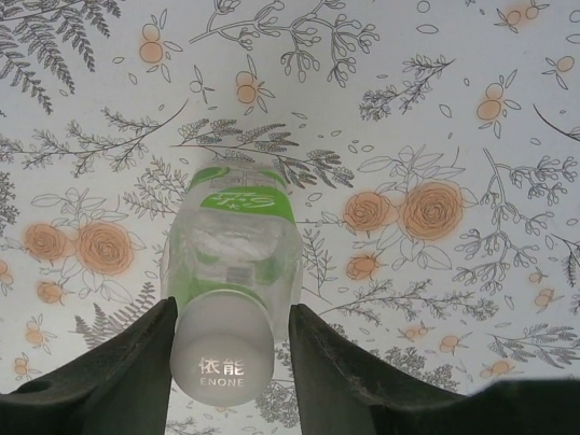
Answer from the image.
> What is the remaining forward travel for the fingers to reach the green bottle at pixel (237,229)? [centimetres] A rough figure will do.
Something like 3 centimetres.
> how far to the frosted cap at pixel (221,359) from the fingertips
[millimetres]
approx 27 millimetres
